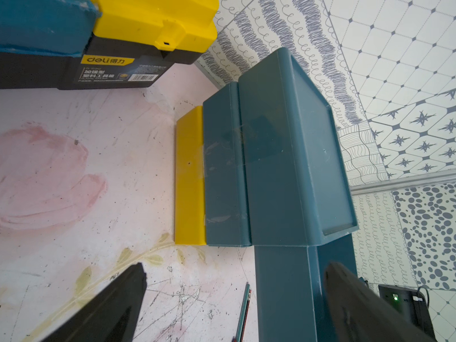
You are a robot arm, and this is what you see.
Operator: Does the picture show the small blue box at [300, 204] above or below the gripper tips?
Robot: above
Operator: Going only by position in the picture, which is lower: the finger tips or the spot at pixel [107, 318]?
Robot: the spot at pixel [107, 318]
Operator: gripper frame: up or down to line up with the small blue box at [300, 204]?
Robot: down
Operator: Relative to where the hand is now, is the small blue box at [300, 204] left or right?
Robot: right
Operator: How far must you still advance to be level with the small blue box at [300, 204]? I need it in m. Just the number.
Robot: 0.080
